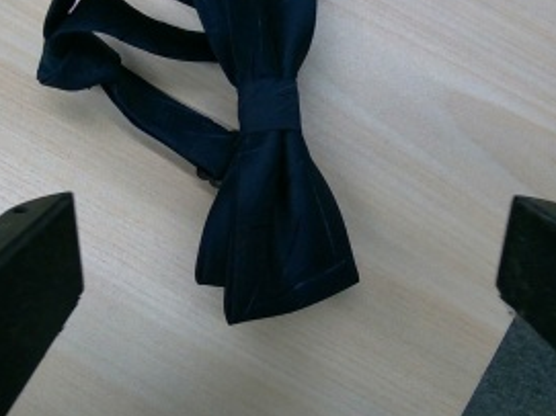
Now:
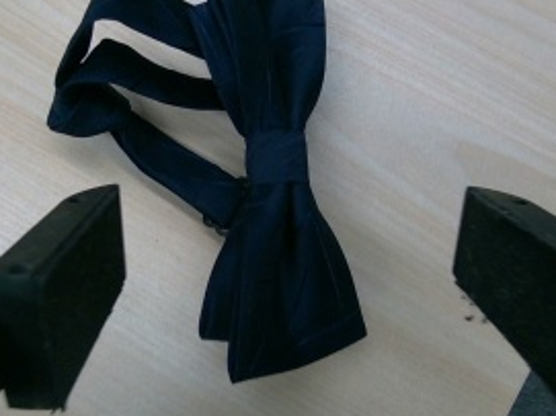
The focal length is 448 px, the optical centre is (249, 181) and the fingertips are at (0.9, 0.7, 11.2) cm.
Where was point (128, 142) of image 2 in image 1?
[119, 95]
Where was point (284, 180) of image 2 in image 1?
[277, 128]
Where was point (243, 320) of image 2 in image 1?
[238, 267]
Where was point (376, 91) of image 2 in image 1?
[368, 41]
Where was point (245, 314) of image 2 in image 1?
[240, 261]
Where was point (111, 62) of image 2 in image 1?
[100, 11]
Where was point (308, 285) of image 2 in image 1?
[301, 232]
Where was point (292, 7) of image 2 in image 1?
out of view
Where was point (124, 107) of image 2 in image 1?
[113, 60]
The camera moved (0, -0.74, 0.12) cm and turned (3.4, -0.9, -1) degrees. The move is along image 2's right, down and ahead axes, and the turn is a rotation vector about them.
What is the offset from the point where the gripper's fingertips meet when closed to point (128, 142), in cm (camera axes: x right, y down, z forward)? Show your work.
Match in image 1: (119, 95)
Lens distortion: small
Without the rotation = (119, 95) rotated by (-3.4, 0.9, 1) degrees = (129, 120)
Parallax in y = 120 - 142 = -22 px
Pixels from centre = 120 - 181 = -61 px
Depth = (focal length * move down - pixels from centre * move ahead) / parallax = (448 * (-0.74) - (-61) * 0.12) / (-22) = (-331.52 - (-7.32)) / (-22) = -324.2 / (-22) = 14.7 cm
Right of the camera = (x - centre x) * depth / focal length = (128 - 249) * 14.7 / 448 = -4.0 cm
Down from the camera = (y - centre y) * depth / focal length = (142 - 181) * 14.7 / 448 = -1.3 cm
From the fingertips = (right, down, depth) - fingertips = (-4.0, -1.3, 14.7) - (0.9, 0.7, 11.2) = (-4.9, -2.0, 3.5) cm
Would the fingertips close on that exact spot? no
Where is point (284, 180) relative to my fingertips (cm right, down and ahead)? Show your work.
Match in image 1: (277, 128)
Lens distortion: small
Without the rotation = (277, 128) rotated by (-3.4, 0.9, 1) degrees = (285, 155)
Parallax in y = 155 - 180 = -25 px
Pixels from centre = 155 - 181 = -26 px
Depth = (focal length * move down - pixels from centre * move ahead) / parallax = (448 * (-0.74) - (-26) * 0.12) / (-25) = (-331.52 - (-3.12)) / (-25) = -328.4 / (-25) = 13.1 cm
Right of the camera = (x - centre x) * depth / focal length = (284 - 249) * 13.1 / 448 = 1.0 cm
Down from the camera = (y - centre y) * depth / focal length = (180 - 181) * 13.1 / 448 = 0.0 cm
From the fingertips = (right, down, depth) - fingertips = (1.0, 0.0, 13.1) - (0.9, 0.7, 11.2) = (0.1, -0.7, 1.9) cm
Would the fingertips close on that exact spot? no
